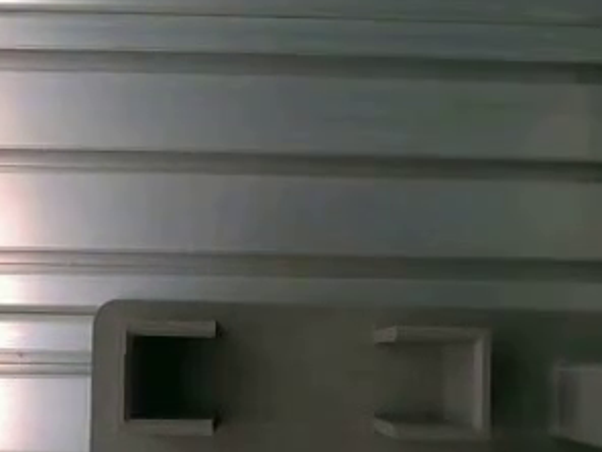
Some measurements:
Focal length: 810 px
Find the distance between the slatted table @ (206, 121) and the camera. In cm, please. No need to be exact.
32

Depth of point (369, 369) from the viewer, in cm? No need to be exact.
31

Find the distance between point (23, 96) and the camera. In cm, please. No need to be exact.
32

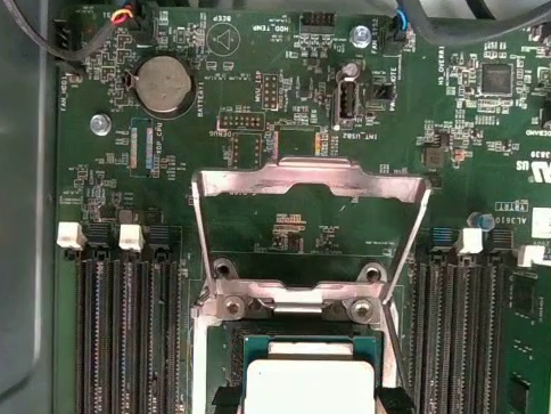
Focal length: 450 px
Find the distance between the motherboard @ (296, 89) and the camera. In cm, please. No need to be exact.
17

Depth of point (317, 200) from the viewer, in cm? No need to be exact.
17

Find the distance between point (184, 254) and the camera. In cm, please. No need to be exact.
17

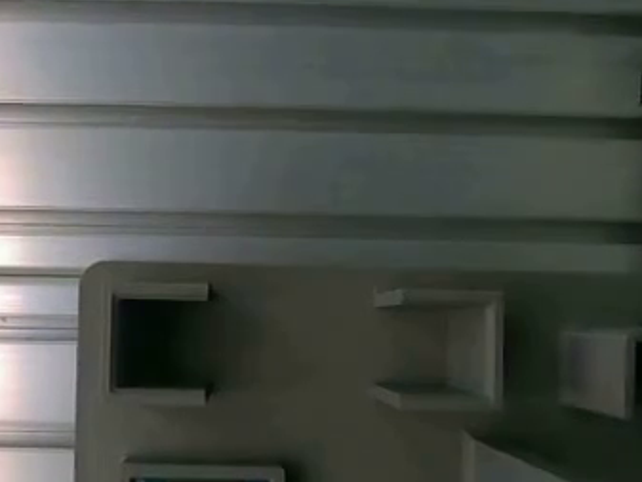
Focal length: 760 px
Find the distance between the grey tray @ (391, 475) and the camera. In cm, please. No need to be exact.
27

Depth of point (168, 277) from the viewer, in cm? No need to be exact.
27

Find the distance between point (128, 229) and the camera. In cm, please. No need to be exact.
27

